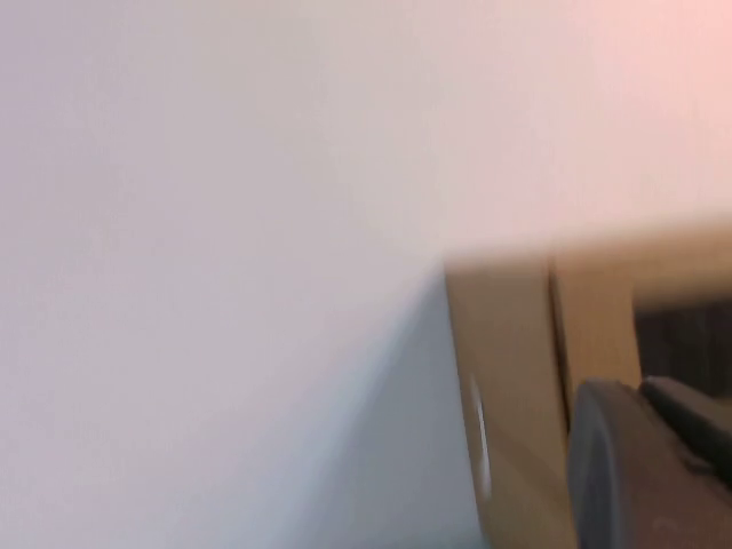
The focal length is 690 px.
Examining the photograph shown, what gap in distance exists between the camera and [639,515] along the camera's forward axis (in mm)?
77

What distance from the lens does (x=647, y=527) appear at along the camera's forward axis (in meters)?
0.07

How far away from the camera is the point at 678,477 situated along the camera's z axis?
8.5 cm

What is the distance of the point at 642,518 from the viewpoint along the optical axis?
0.08 metres

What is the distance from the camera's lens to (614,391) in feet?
0.36

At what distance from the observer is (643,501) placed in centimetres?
8.0

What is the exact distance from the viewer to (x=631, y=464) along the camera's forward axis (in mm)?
88
